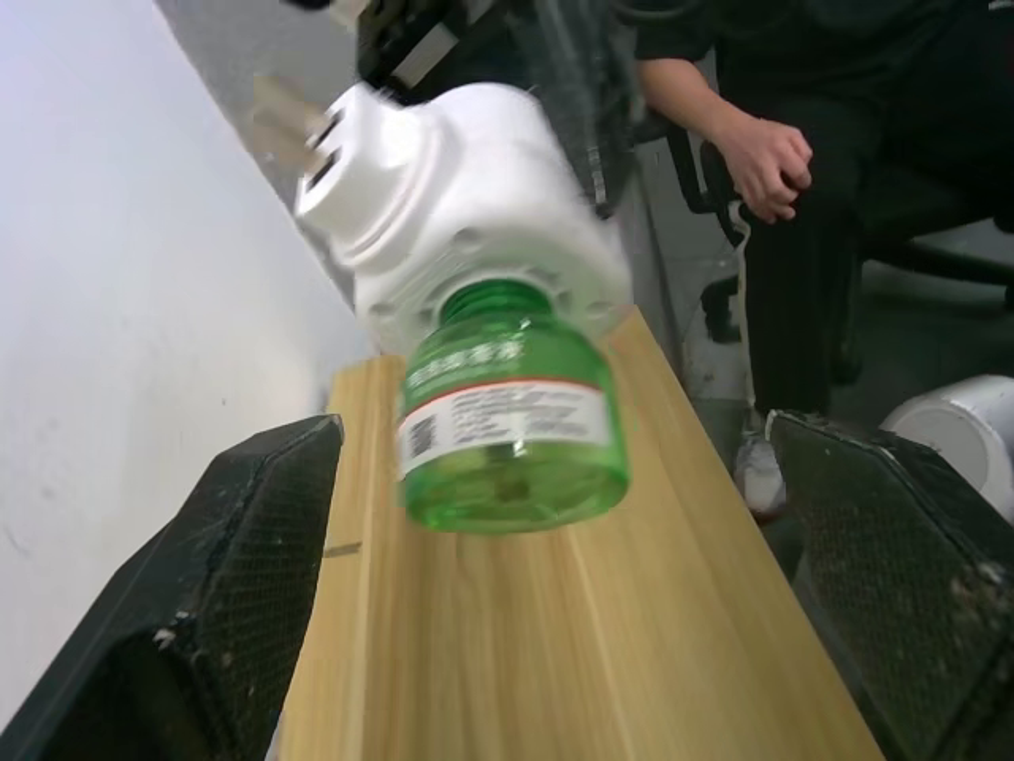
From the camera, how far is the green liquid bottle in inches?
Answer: 3.8 inches
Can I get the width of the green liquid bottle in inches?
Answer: 1.4 inches
